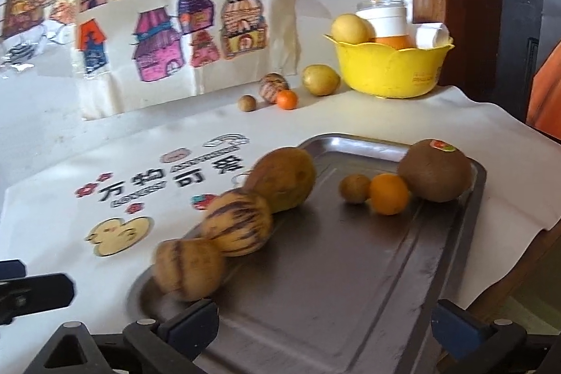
Along the camera's viewing axis, the yellow bowl is 47.5cm out.
The estimated width of the small orange fruit near (388, 189) is 3.2cm.
From the lens, the sticker near (111, 236) is about 27.8cm away.
Along the camera's viewing axis, the small orange fruit near (388, 189) is 27.0cm out.
The estimated distance from the small orange fruit near (388, 189) to the sticker near (111, 236) is 25.6cm.
The real-world width of the yellow fruit near (322, 80) is close to 6.3cm.
